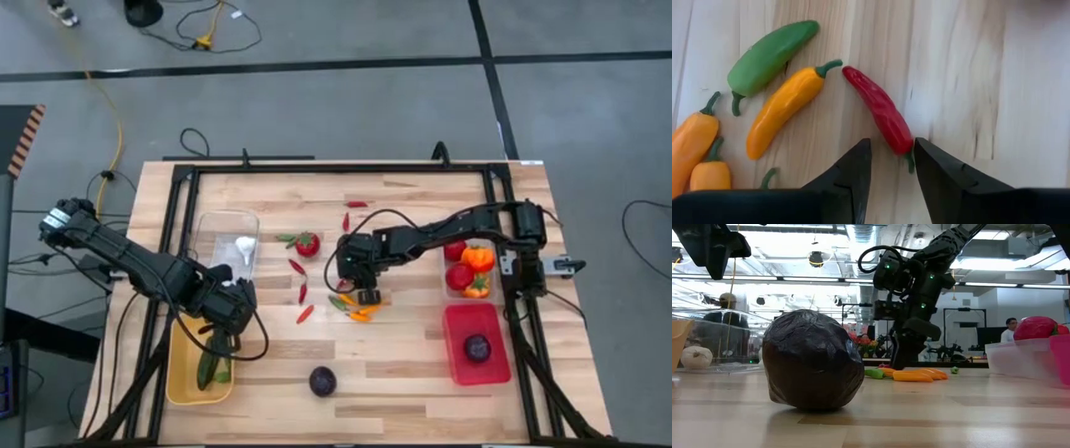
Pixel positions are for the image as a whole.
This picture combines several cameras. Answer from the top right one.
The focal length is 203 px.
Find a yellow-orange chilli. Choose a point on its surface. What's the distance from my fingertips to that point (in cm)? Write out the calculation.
Where the fingertips would meet: at (892, 147), depth ≈ 10.9 cm
Yellow-orange chilli: at (786, 109), depth ≈ 9.8 cm
Ahead = object depth − fingertip depth = 9.8 − 10.9 = -1.1 cm
Right of the fingertips ≈ -5.3 cm
Down from the fingertips ≈ -2.0 cm
Distance = √(ahead² + right² + down²) = √((-1.1)² + (-5.3)² + (-2.0)²) = 5.8 cm
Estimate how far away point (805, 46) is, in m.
0.111
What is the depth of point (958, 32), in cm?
11.5
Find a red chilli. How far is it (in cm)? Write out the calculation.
Pixel: (880, 110)
Edges: (875, 121), (896, 108)
Size in pixels = √((896 − 875)² + (121 − 108)²) = 25 px
True size ≈ 1.3 cm
Distance from the camera = focal length × true size ÷ size in pixels = 203 × 1.3 ÷ 25 = 10.6 cm
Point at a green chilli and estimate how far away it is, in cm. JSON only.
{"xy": [767, 55], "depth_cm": 10.0}
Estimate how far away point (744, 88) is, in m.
0.099
